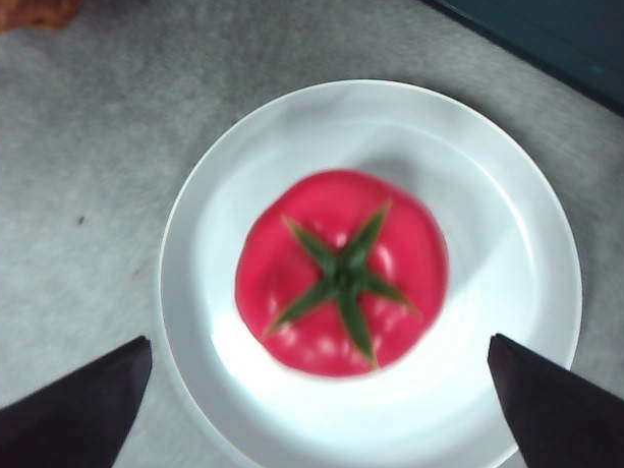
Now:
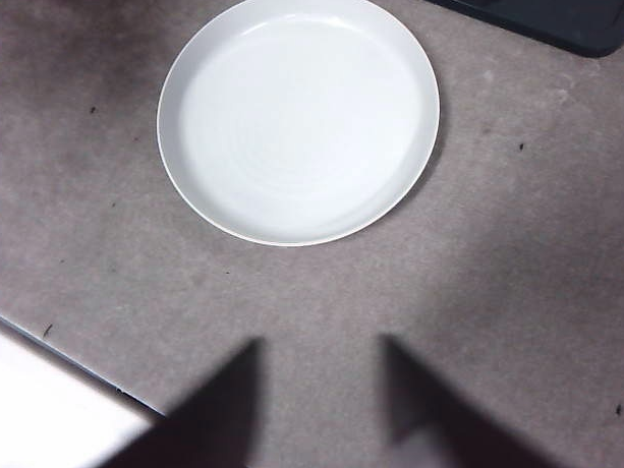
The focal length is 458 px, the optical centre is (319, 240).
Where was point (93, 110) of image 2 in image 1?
[80, 222]
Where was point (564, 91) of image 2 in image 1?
out of view
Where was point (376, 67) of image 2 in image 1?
[482, 216]
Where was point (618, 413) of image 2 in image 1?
out of view
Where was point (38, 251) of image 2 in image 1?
hidden
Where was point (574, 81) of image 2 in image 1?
out of view
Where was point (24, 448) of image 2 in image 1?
out of view
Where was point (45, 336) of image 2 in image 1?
out of view
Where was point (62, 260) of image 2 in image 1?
hidden
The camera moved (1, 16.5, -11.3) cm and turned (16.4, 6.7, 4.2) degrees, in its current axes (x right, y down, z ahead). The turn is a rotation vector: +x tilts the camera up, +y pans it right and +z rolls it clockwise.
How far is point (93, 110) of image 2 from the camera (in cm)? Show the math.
Same point in image 1: (80, 222)
Lens distortion: small
With the camera's turn undone = (80, 222) rotated by (-16.4, -6.7, -4.2) degrees = (0, 381)
Shift in y = 381 - 110 = 271 px
Pixels from centre = 381 - 240 = 141 px
Depth = (focal length * move down - pixels from centre * move ahead) / shift = (458 * 16.5 - 141 * (-11.3)) / 271 = (7557 - (-1593.3)) / 271 = 9150.3 / 271 = 33.8 cm
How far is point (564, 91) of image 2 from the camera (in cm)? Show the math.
Same point in image 1: out of view, so can't triangulate
Depth by eye ≈ 30.8 cm
